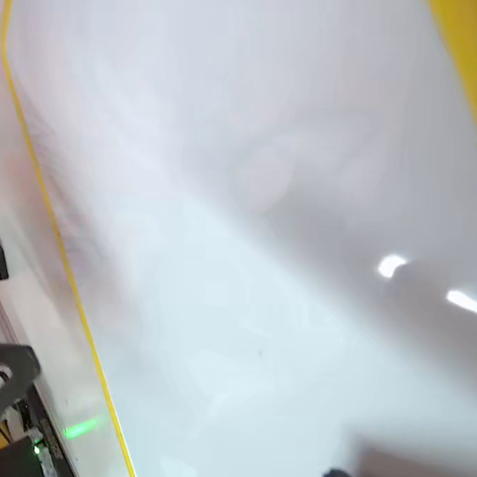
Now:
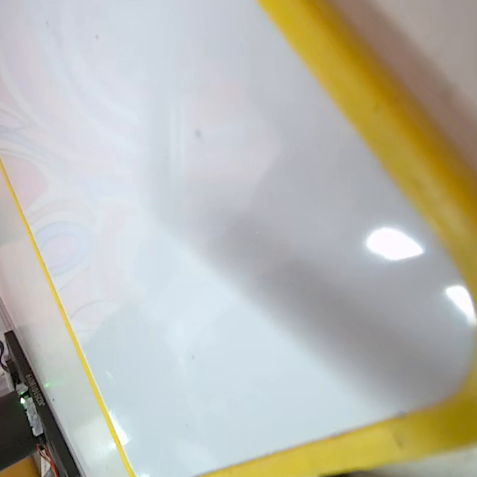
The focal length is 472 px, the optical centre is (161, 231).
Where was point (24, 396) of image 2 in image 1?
[38, 444]
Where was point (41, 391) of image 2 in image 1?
[59, 442]
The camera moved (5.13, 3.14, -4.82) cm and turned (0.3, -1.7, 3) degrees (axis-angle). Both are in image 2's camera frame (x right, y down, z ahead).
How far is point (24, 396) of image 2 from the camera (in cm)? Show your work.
Same point in image 1: (38, 444)
Lens distortion: small, but non-square pixels can throw off triangulation
Depth by eye ≈ 47.7 cm
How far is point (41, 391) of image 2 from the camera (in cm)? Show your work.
Same point in image 1: (59, 442)
Lens distortion: small, but non-square pixels can throw off triangulation
Depth by eye ≈ 48.5 cm
